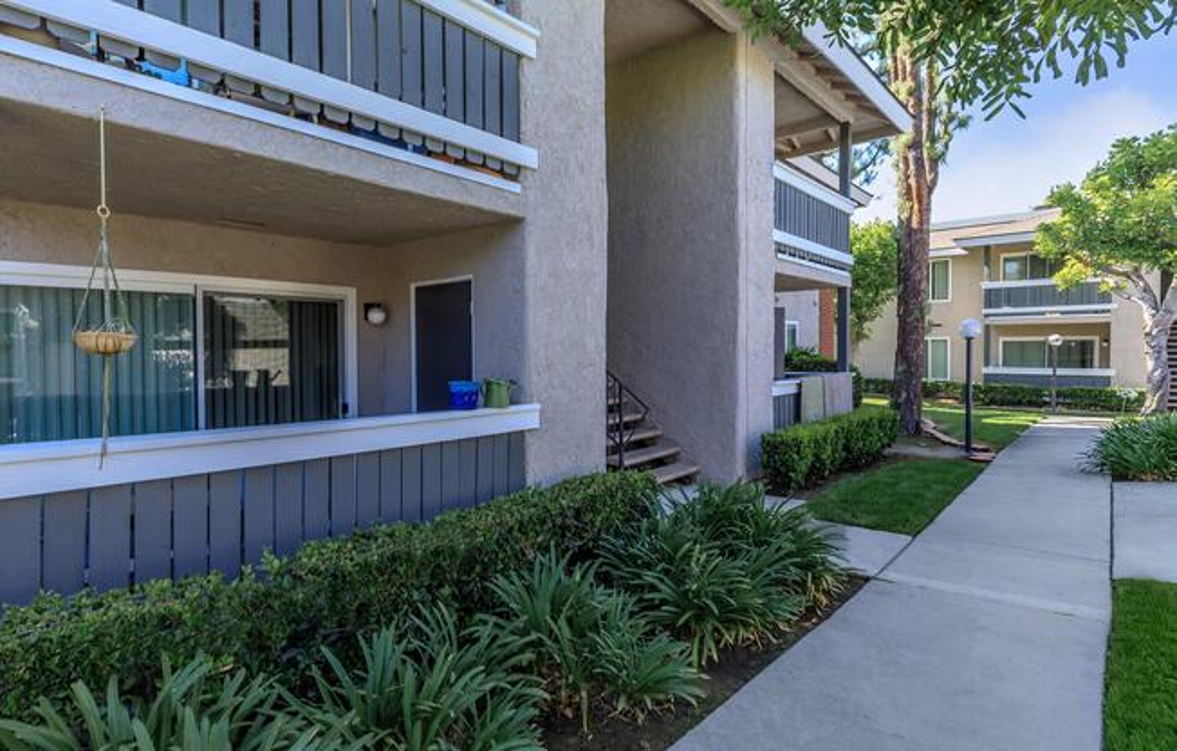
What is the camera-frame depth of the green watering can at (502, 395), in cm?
553.1
